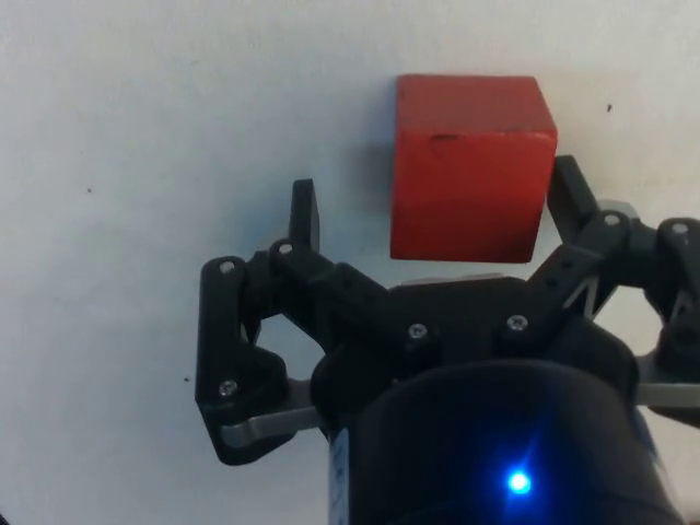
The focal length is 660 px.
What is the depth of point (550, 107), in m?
0.25
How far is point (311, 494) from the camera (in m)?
0.40
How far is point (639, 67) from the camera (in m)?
0.23
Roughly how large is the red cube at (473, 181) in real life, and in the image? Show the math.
Actual size ~ 6.5 cm
Opposite edges: (471, 260), (478, 76)
Size in the image = sqrt((478 - 471)**2 + (260 - 76)**2) = 184 px
